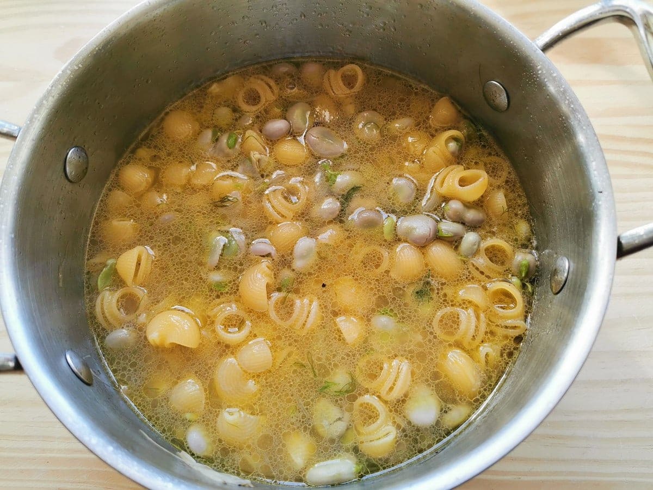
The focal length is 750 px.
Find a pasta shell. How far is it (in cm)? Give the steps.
Location: (384, 375)
Opposite edges: (356, 366), (410, 383)
Span in the image = √((410 - 356)² + (383 - 366)²) = 57 px
Actual span ≈ 2.4 cm
Distance from the camera = focal length × actual span / span in the image = 750 × 2.4 / 57 = 31.6 cm
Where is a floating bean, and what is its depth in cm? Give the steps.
Location: (417, 229)
Opposite edges: (397, 226), (437, 231)
Span in the image = √((437 - 397)² + (231 - 226)²) = 40 px
Actual span ≈ 1.8 cm
Distance from the camera = focal length × actual span / span in the image = 750 × 1.8 / 40 = 33.8 cm
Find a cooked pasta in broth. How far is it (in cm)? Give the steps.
Location: (310, 271)
Opposite edges: (92, 324), (526, 219)
Span in the image = √((526 - 92)² + (324 - 219)²) = 447 px
Actual span ≈ 20.3 cm
Distance from the camera = focal length × actual span / span in the image = 750 × 20.3 / 447 = 34.1 cm
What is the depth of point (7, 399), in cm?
33.7
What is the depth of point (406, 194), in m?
0.354
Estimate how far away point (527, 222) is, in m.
0.353
